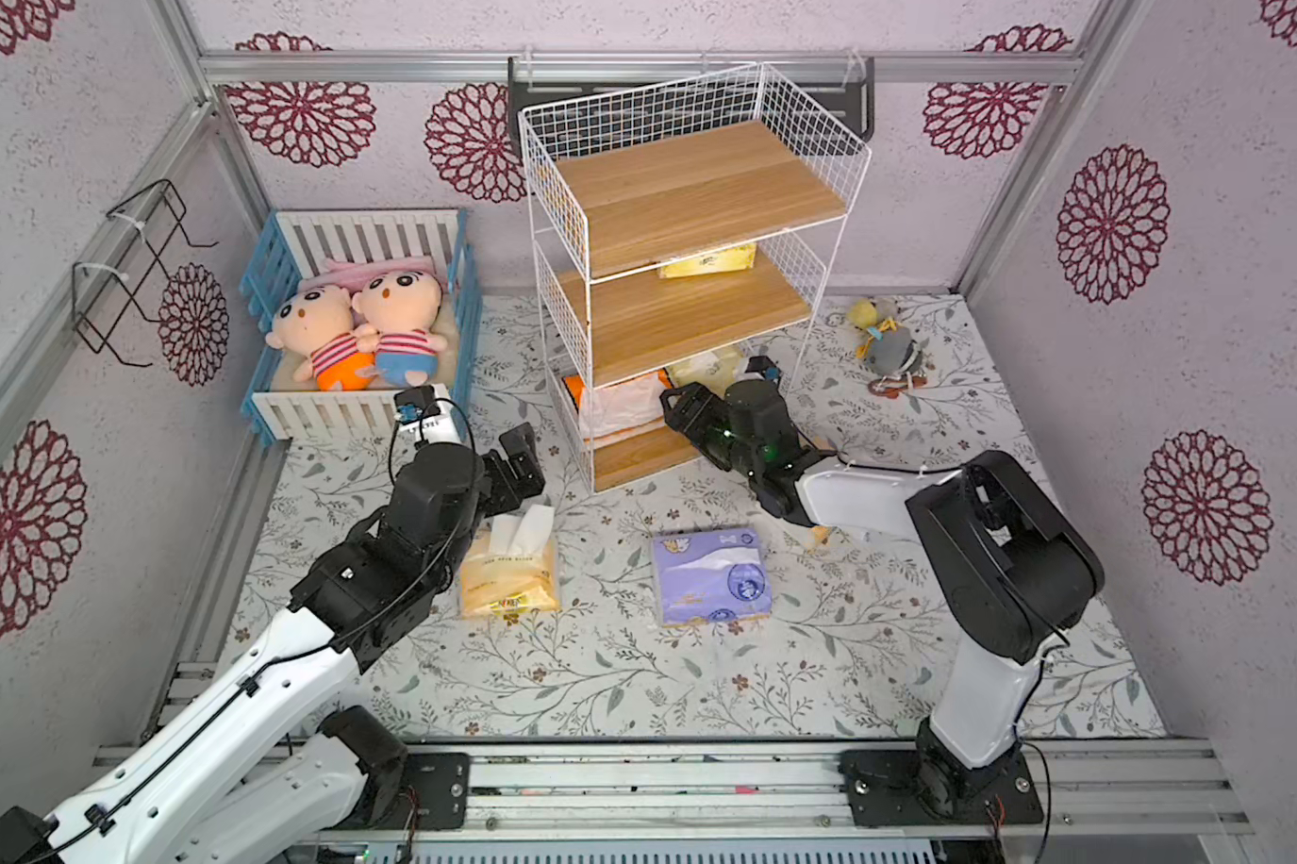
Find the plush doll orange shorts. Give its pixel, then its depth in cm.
(319, 325), 102.0 cm
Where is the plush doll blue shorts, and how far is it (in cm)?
(403, 309), 100.9 cm
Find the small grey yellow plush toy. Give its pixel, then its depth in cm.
(889, 350), 108.6 cm
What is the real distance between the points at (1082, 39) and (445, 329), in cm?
96.2
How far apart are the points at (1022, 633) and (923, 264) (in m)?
0.900
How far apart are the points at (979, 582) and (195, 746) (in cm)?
53.7
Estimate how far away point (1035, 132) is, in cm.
103.9
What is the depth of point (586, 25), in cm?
92.9
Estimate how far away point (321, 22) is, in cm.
91.8
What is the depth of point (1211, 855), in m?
0.723
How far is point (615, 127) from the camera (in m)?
0.800
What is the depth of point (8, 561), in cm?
66.9
